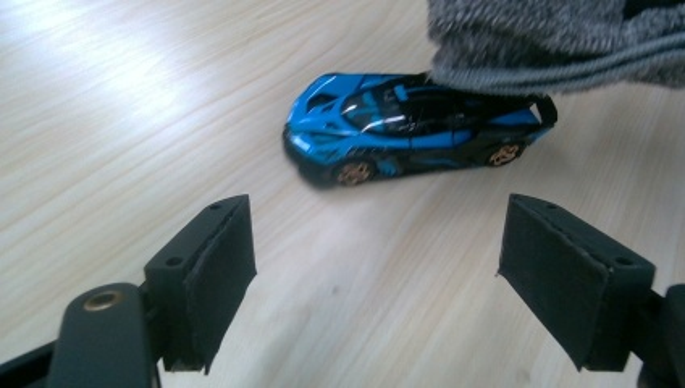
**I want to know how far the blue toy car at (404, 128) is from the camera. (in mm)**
~186 mm

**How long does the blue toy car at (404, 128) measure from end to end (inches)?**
~6.0 in

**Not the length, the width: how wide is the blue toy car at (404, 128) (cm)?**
~5.5 cm

